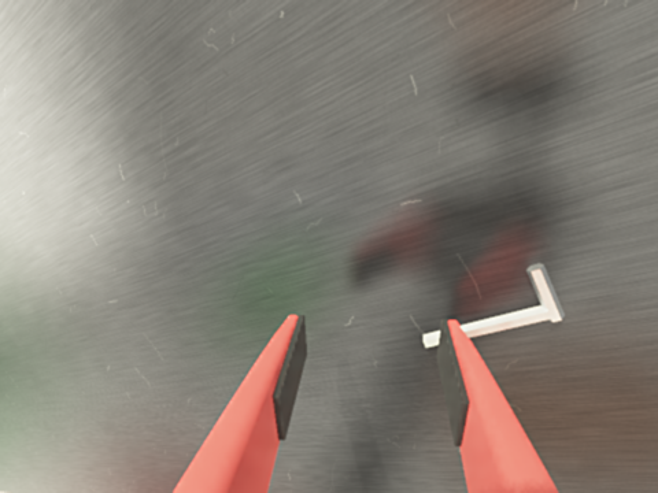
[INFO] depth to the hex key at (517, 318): 0.113 m
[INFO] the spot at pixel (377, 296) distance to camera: 0.138 m
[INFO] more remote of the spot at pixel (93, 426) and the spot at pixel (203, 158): The spot at pixel (93, 426)
